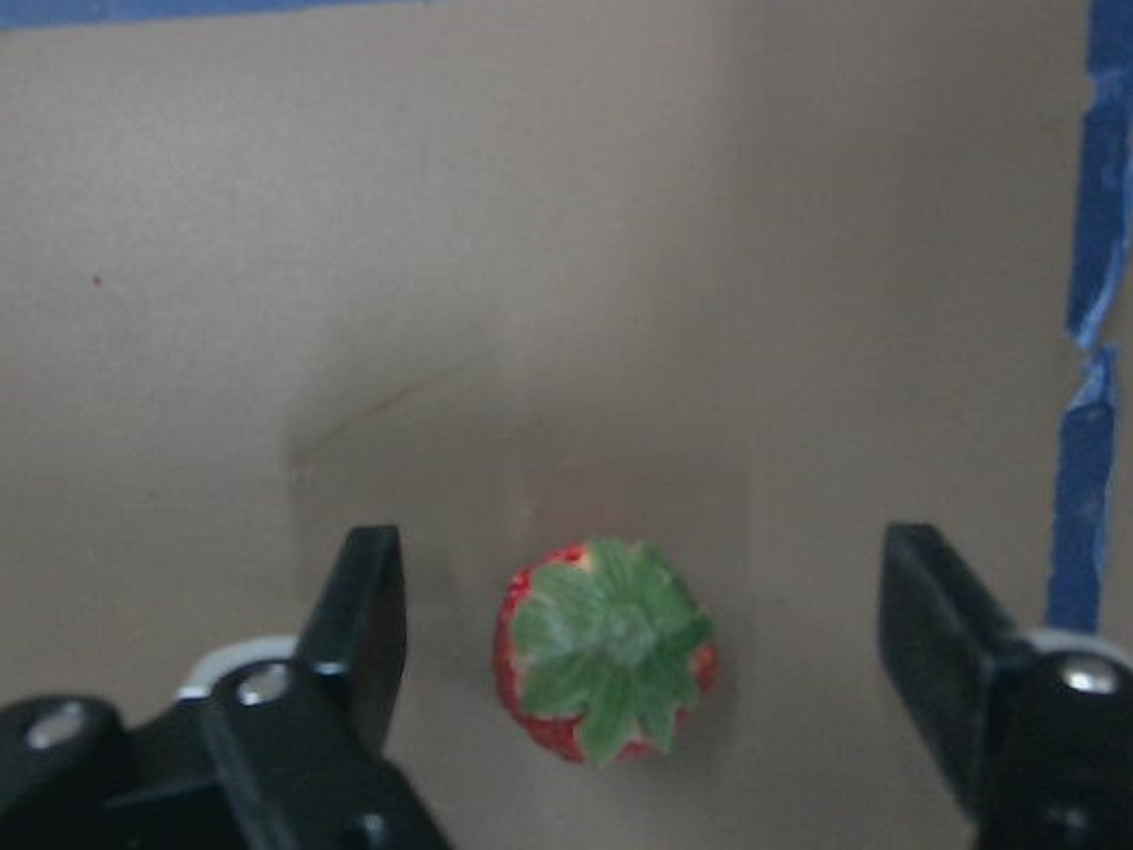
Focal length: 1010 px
breadth of the strawberry at column 606, row 656 ... 1.3 in.
depth of the strawberry at column 606, row 656 ... 5.8 in.
